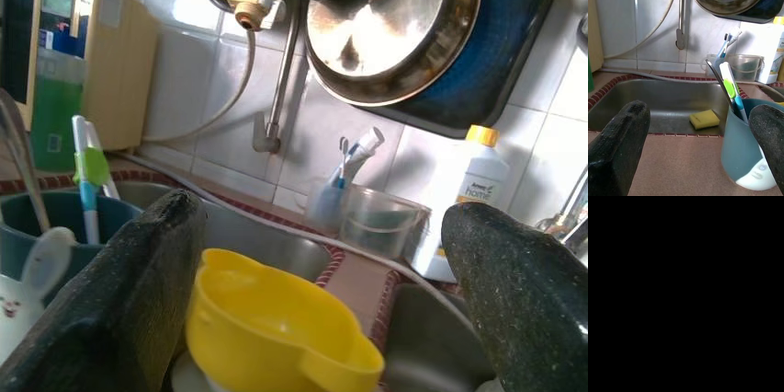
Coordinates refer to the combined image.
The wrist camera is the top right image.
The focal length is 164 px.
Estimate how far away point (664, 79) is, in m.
0.576
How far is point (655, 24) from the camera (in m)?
0.584
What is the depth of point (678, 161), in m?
0.233
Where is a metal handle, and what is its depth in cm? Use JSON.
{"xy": [722, 84], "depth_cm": 20.5}
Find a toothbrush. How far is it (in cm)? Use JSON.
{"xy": [731, 87], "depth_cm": 20.1}
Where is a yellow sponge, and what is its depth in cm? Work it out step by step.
Position in the image: (704, 118)
Edge pixels: (691, 122), (717, 116)
Size in the image = sqrt((717 - 691)^2 + (122 - 116)^2) = 27 px
Actual size: about 9.8 cm
Depth = focal length * actual size / size in the image = 164 * 9.8 / 27 = 59.5 cm
